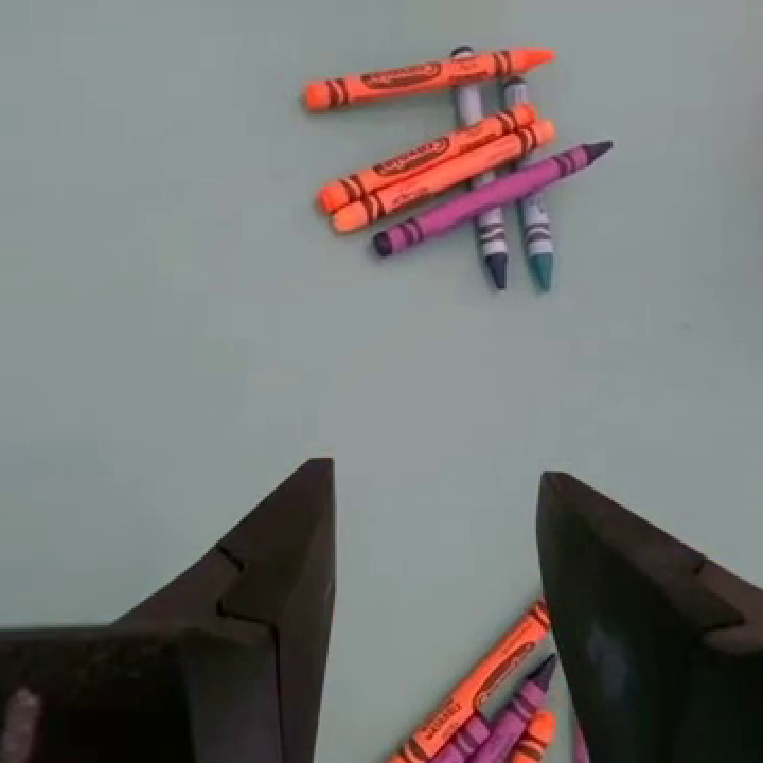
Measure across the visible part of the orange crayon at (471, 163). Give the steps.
Real size ≈ 8.7 cm
Opposite edges: (333, 225), (554, 127)
Size in pixels = sqrt((554 - 333)^2 + (225 - 127)^2) = 242 px
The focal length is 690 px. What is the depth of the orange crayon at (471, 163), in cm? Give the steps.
Depth = focal length * real size / size in pixels = 690 * 8.7 / 242 = 24.8 cm
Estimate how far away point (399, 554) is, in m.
0.225
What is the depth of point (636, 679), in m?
0.075
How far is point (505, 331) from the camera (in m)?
0.248
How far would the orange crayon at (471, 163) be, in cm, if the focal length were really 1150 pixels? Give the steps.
Depth = focal length * real size / size in pixels = 1150 * 8.7 / 242 = 41.3 cm
